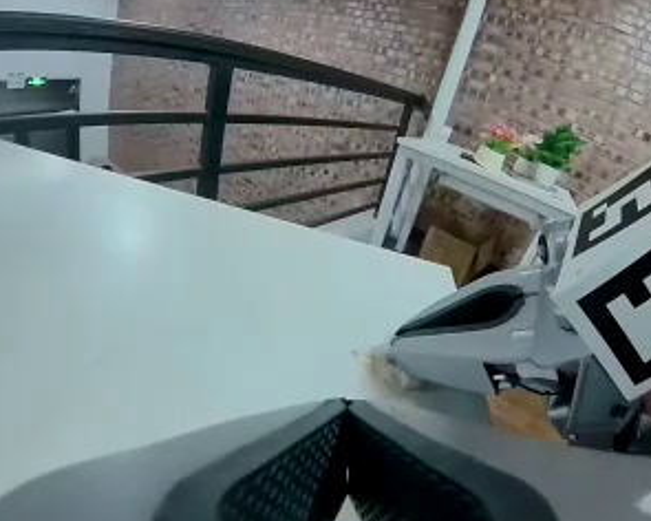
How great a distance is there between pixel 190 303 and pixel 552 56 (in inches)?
89.79

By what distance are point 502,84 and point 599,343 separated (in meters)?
2.211

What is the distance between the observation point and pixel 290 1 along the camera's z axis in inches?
95.91

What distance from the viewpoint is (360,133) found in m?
2.452

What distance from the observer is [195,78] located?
3430mm

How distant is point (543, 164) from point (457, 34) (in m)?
1.198

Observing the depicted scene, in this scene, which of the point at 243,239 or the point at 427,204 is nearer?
the point at 243,239

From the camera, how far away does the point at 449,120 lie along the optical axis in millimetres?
2030

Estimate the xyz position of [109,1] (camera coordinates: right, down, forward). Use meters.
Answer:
(-3.460, -3.960, 3.903)

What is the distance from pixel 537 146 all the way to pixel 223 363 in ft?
5.101

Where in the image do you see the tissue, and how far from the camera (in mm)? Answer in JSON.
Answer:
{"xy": [378, 371], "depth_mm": 237}

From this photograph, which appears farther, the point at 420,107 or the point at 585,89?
the point at 420,107

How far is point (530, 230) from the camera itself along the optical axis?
1947 mm

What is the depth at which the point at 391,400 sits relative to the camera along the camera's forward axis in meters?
0.216

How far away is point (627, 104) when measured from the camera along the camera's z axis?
1358mm

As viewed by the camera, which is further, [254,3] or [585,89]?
[254,3]

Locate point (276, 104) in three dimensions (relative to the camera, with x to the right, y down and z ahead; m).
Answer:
(-0.456, -1.411, 2.852)

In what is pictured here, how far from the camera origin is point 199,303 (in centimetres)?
25.8
